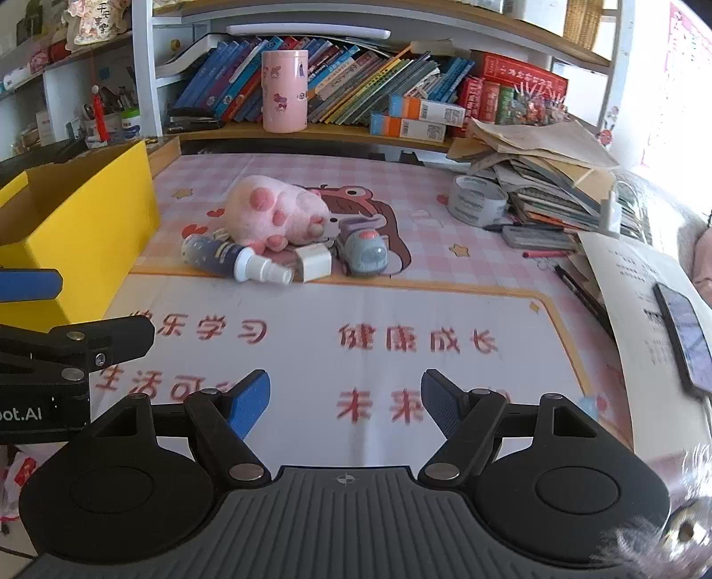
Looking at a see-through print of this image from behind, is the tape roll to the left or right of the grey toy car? left
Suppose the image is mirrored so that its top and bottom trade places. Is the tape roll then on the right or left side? right
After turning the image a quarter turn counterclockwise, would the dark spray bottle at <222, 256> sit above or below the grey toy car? below
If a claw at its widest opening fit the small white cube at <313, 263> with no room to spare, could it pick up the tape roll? no
